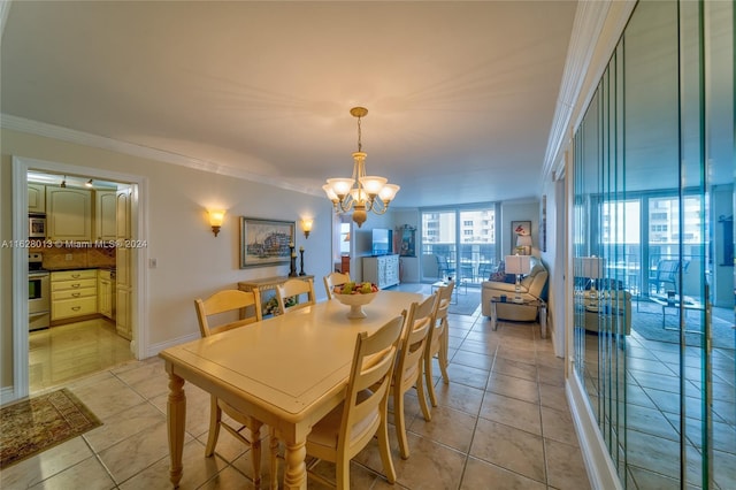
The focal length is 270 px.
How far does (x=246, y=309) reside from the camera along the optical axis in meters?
4.46

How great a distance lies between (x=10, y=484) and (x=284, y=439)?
6.30 ft

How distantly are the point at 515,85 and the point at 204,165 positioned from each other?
3.63 meters

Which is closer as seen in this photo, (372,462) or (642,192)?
(642,192)

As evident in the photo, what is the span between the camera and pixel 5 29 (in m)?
1.38

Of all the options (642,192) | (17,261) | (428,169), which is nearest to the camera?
(642,192)

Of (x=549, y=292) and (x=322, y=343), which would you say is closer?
(x=322, y=343)

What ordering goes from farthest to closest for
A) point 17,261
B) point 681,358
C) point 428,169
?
point 428,169
point 17,261
point 681,358

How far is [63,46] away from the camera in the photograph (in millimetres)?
1501

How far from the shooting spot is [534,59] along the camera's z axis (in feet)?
5.29

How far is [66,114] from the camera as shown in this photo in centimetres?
228

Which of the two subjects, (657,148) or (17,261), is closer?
(657,148)

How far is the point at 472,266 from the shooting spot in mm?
8141

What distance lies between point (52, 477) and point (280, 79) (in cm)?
278

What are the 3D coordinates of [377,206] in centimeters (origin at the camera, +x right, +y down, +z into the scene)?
(27, -105, 741)

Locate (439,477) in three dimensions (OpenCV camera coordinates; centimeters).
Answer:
(41, 134, 156)

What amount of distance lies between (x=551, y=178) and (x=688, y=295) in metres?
3.42

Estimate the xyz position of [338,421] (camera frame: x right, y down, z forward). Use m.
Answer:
(-0.15, 0.88, 1.36)

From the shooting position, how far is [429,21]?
4.33ft

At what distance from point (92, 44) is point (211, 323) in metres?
3.29

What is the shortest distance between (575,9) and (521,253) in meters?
6.01

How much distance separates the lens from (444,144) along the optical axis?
301cm

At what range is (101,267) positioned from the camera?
4727mm
